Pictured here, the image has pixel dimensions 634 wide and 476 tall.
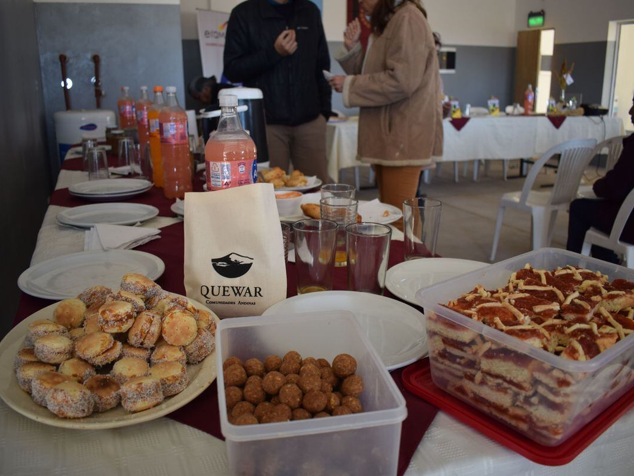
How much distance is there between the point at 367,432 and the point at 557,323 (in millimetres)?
310

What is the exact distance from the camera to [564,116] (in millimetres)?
5770

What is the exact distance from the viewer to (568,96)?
654 cm

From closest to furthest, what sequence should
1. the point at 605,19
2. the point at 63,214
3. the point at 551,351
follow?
the point at 551,351 → the point at 63,214 → the point at 605,19

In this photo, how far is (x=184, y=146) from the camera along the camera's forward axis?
1766 mm

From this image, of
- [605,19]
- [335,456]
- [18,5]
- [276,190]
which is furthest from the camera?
[605,19]

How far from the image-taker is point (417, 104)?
7.68ft

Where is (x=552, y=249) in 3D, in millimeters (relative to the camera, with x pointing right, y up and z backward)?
(437, -22, -954)

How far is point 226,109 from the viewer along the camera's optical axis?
110 cm

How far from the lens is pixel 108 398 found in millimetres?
633

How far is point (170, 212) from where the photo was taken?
5.47 feet

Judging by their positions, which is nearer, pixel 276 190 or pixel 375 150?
pixel 276 190

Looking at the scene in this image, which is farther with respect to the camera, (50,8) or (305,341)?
(50,8)

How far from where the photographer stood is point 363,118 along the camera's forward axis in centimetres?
254

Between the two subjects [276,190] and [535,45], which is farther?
[535,45]

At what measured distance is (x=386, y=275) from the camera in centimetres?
107

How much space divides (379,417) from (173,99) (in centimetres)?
157

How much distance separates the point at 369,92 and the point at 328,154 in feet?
8.92

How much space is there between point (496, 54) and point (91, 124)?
8.25m

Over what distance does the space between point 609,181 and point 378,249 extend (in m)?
2.03

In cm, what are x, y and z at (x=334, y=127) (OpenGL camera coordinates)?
(17, 108, -502)

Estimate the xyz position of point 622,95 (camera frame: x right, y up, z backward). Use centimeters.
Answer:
(512, 238, -862)

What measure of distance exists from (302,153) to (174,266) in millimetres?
1929
